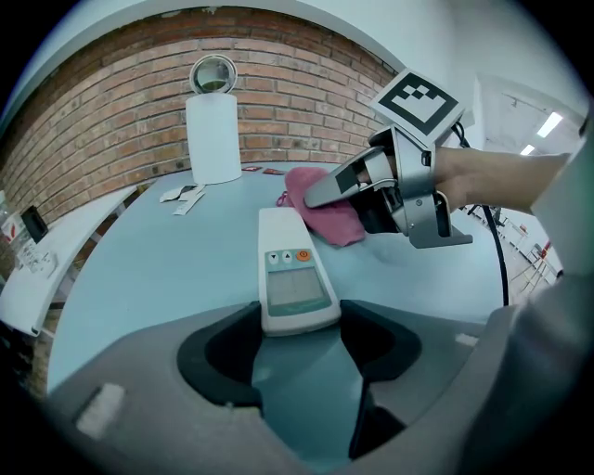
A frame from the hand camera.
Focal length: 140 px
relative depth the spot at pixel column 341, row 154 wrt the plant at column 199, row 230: Not in frame
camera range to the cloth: 17 cm
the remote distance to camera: 11 cm
